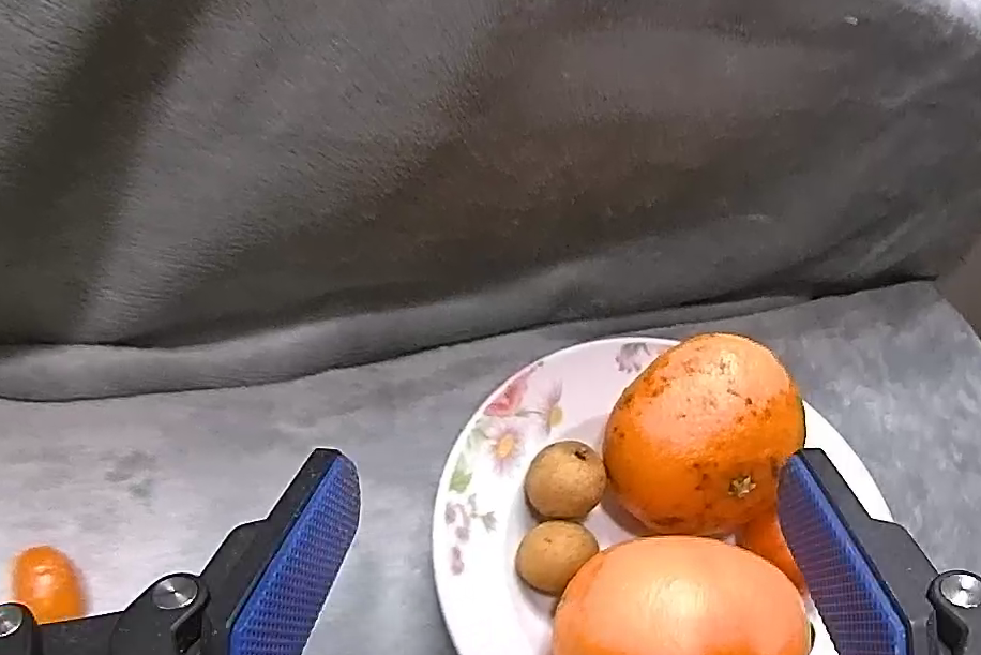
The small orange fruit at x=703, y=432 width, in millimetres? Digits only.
68

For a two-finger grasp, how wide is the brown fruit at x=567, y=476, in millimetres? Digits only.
26

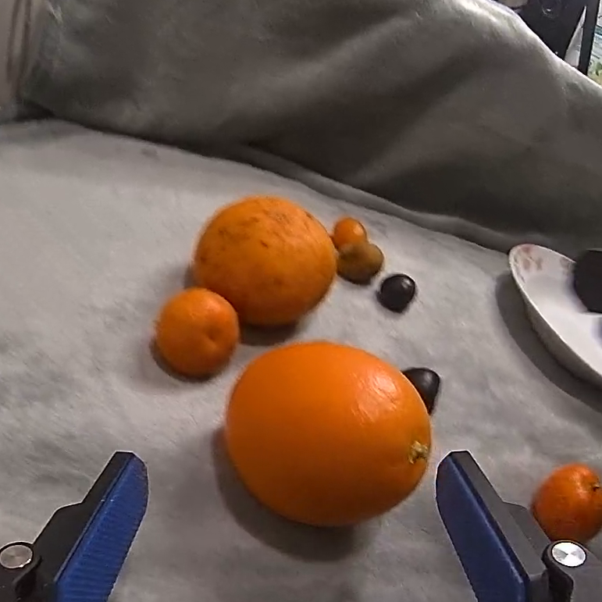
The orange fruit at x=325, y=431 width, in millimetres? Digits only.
68

